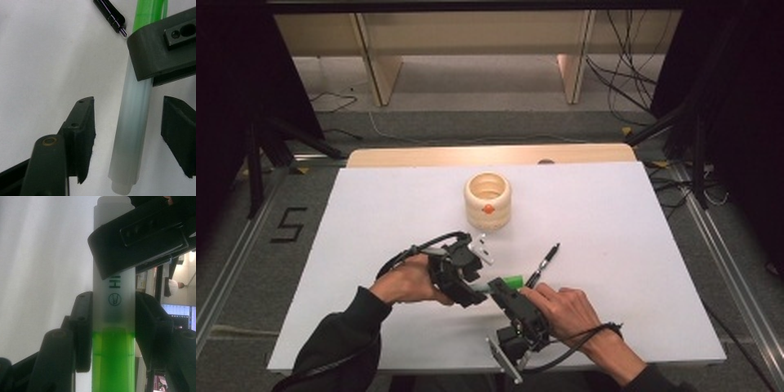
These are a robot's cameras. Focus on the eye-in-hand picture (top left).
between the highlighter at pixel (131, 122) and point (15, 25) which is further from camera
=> point (15, 25)
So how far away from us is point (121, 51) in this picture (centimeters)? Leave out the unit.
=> 18.5
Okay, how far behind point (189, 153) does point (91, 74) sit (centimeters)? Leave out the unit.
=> 11.2
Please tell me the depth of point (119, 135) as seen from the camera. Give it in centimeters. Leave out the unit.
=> 8.7
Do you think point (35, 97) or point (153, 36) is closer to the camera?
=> point (153, 36)
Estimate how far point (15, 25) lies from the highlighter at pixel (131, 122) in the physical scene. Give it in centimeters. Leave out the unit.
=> 17.9
